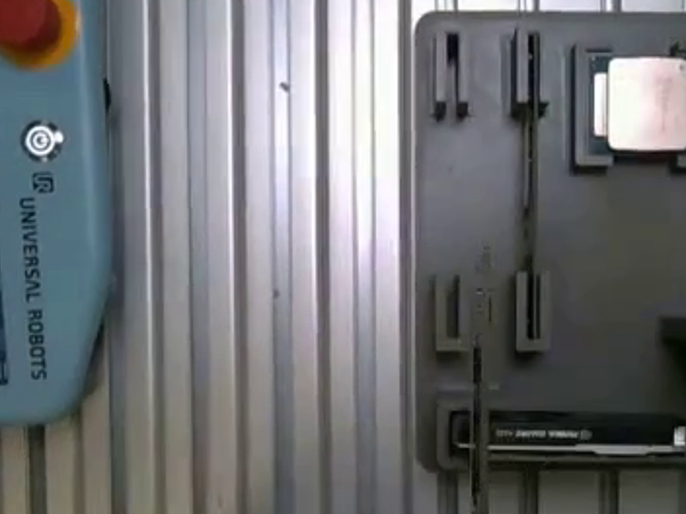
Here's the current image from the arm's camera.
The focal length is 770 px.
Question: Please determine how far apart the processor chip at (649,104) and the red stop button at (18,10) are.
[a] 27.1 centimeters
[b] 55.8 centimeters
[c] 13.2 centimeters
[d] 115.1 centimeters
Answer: a

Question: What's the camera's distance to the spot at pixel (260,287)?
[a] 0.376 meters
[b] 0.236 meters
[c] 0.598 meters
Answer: a

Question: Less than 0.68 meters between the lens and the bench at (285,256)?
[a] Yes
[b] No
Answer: a

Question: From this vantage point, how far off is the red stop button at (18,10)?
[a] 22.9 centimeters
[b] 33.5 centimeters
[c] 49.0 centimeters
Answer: b

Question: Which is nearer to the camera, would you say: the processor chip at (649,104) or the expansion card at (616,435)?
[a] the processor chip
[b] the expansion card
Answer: b

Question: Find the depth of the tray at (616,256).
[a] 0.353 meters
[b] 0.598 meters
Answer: a

